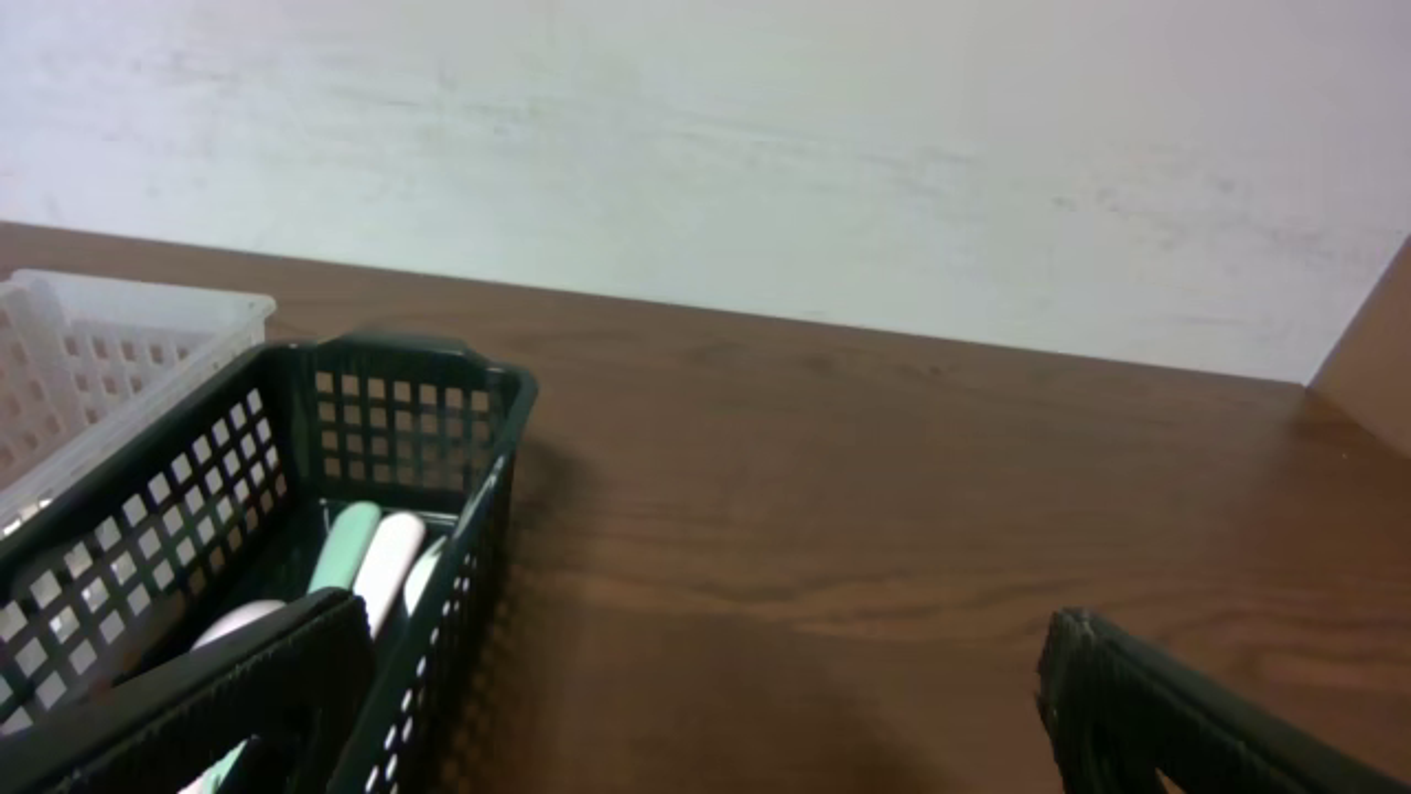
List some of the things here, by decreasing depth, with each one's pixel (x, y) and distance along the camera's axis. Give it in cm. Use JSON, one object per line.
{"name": "white plastic basket", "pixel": [87, 365], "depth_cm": 33.9}
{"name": "light green utensil", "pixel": [353, 530], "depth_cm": 32.7}
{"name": "black plastic basket", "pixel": [228, 499], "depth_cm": 29.4}

